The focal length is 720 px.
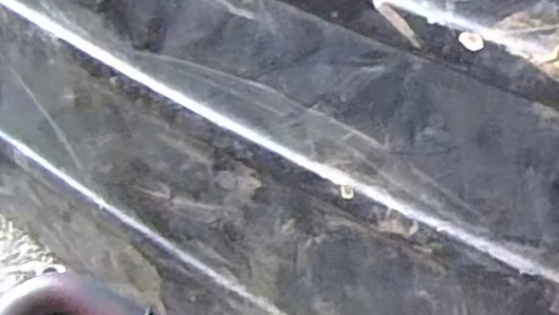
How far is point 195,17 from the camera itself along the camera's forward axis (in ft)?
0.620

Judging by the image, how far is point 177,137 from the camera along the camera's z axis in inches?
8.43

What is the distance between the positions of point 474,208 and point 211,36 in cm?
7.9

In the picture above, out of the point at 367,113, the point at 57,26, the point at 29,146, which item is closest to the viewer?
the point at 367,113

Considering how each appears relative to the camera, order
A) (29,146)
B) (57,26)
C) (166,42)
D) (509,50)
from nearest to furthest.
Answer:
1. (509,50)
2. (166,42)
3. (57,26)
4. (29,146)

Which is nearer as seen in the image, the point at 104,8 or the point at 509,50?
the point at 509,50

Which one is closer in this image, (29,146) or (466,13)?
(466,13)

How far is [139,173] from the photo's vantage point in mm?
235

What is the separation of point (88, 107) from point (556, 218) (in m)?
0.146

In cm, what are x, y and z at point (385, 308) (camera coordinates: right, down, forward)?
(3.0, 4.2, 20.3)

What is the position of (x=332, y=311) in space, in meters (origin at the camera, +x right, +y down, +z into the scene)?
(0.016, 0.046, 0.215)

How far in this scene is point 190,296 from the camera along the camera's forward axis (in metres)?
0.252

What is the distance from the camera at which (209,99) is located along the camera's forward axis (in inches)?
7.84

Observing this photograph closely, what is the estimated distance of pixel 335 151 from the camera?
18.4cm

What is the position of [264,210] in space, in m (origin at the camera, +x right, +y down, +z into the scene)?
(-0.004, 0.015, 0.209)

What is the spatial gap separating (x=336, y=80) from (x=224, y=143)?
0.043 meters

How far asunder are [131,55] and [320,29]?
0.065 m

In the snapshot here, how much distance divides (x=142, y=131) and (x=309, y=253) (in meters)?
0.064

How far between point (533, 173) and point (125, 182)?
136mm

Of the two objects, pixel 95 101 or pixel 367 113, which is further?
pixel 95 101

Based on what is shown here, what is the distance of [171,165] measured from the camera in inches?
8.79

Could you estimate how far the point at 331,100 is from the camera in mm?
177

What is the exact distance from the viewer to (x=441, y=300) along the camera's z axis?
0.626 ft
